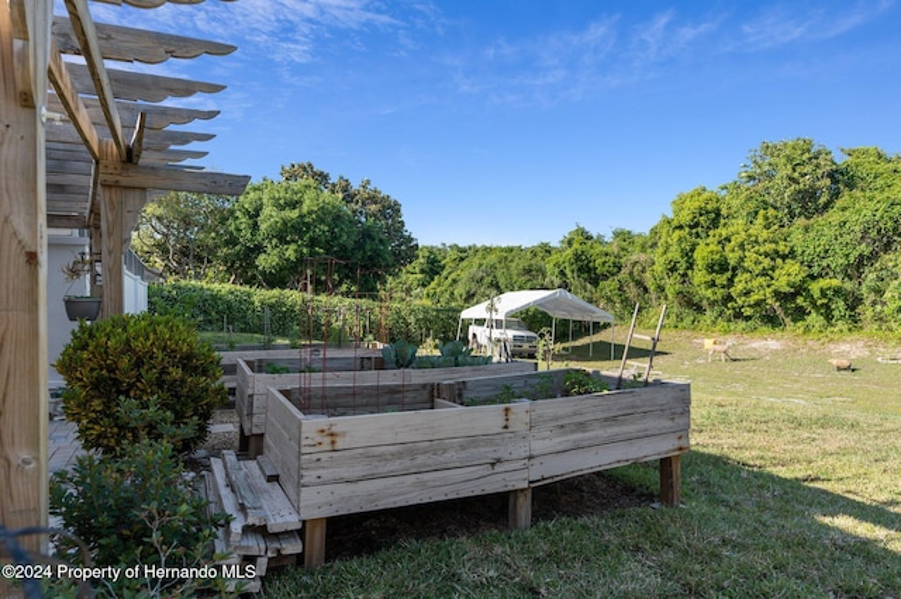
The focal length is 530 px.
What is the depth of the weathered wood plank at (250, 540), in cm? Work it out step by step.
Edge pixels: (229, 544), (265, 544)
Actual size ≈ 15.1 cm
Size in pixels = 265 - 229 = 36 px
Distance from the camera = focal length × actual size / size in pixels = 530 × 15.1 / 36 = 222.3 cm
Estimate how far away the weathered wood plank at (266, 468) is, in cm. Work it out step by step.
Edge pixels: (259, 455), (274, 482)
Actual size ≈ 16.7 cm
Size in pixels = √((274 - 259)² + (482 - 455)²) = 31 px
Distance from the camera = focal length × actual size / size in pixels = 530 × 16.7 / 31 = 285.5 cm
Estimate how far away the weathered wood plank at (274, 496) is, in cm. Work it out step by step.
Edge pixels: (255, 460), (284, 531)
Actual size ≈ 36.0 cm
Size in pixels = √((284 - 255)² + (531 - 460)²) = 77 px
Distance from the camera = focal length × actual size / size in pixels = 530 × 36.0 / 77 = 247.8 cm
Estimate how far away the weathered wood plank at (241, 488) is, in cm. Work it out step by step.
Edge pixels: (226, 450), (259, 525)
Actual size ≈ 40.6 cm
Size in pixels = √((259 - 226)² + (525 - 450)²) = 82 px
Distance from the camera = focal length × actual size / size in pixels = 530 × 40.6 / 82 = 262.4 cm
